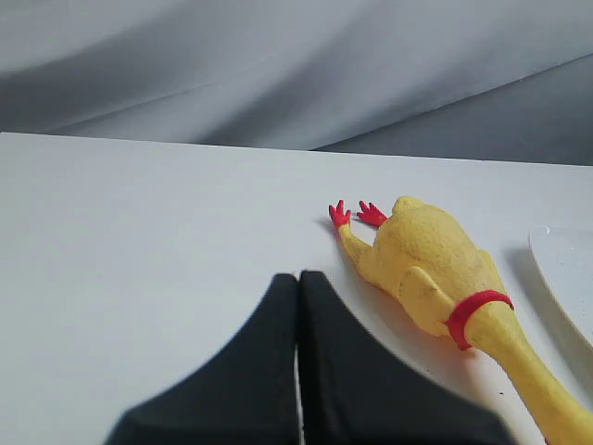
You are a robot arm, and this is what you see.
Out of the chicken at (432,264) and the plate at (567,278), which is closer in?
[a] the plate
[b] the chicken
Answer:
b
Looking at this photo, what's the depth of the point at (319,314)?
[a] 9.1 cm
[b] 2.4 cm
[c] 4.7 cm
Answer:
a
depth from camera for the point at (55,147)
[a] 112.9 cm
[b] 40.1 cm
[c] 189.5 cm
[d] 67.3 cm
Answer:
d
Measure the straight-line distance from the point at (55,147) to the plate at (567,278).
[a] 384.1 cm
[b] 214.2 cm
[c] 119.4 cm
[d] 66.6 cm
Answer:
d
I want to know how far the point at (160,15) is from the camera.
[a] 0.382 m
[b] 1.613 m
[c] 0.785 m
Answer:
c
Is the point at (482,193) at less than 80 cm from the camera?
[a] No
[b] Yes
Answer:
b
